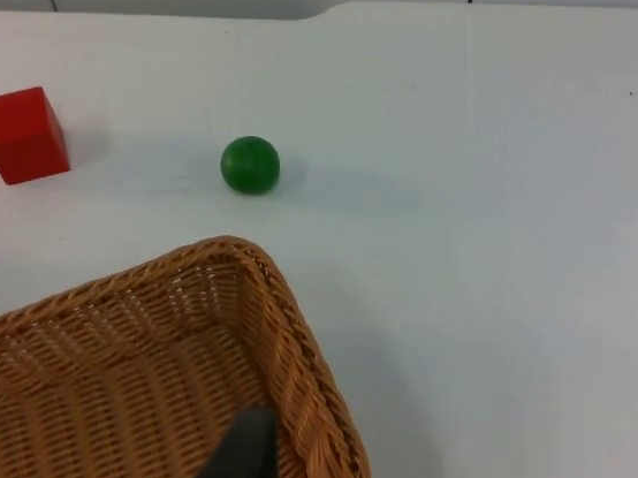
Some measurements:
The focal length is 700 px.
Query: Quick check: how far is the red cube located at (x=23, y=134) from the green ball located at (x=251, y=162)?
A) 0.62 m
B) 0.32 m
C) 0.09 m
D) 0.17 m
Result: D) 0.17 m
Query: Tell me how far it is between point (x=610, y=287) and the wicker basket located at (x=286, y=303).
A) 0.24 m
B) 0.50 m
Result: A) 0.24 m
Query: What's the difference between how far the green ball located at (x=251, y=162) is and how far the wicker basket located at (x=286, y=303) is from the camera?
A) 0.10 m
B) 0.06 m
C) 0.17 m
Result: A) 0.10 m
Query: How far back from point (x=153, y=376) is the red cube located at (x=23, y=134) along the optical axis?
A) 0.04 m
B) 0.07 m
C) 0.15 m
Result: B) 0.07 m
Query: From the camera's point of view, how much farther is point (x=310, y=50) than point (x=297, y=294)?
A) 0.31 m
B) 0.15 m
C) 0.07 m
Result: B) 0.15 m
Query: Where along the depth axis is point (x=104, y=268), counting from the camera?
A) 0.27 m
B) 0.07 m
C) 0.14 m
D) 0.51 m
Result: D) 0.51 m
Query: How far are point (x=342, y=89) and point (x=104, y=268) from each other?
A) 0.45 m
B) 0.14 m
C) 0.25 m
D) 0.81 m
Result: C) 0.25 m
Query: what is distance between point (x=310, y=50) and point (x=297, y=294)
A) 0.06 m
B) 0.03 m
C) 0.12 m
D) 0.26 m
Result: D) 0.26 m
